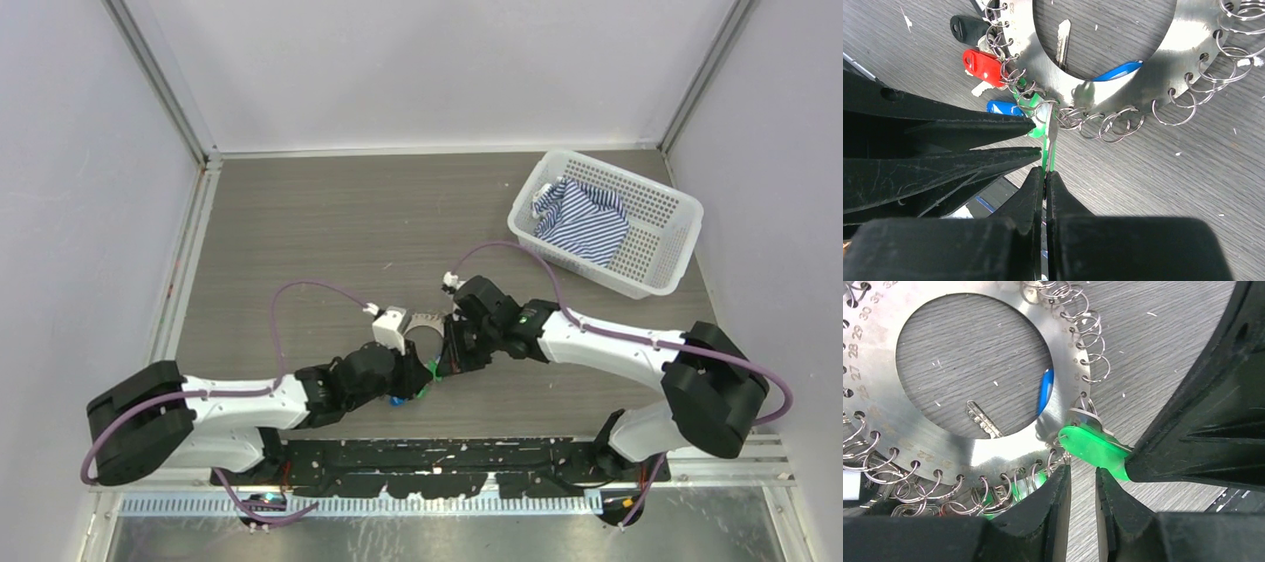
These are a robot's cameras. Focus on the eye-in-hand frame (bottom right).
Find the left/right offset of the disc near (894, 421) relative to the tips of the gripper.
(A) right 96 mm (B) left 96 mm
(B) left 96 mm
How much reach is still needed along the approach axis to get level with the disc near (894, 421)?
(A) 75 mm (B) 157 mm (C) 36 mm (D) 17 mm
(D) 17 mm
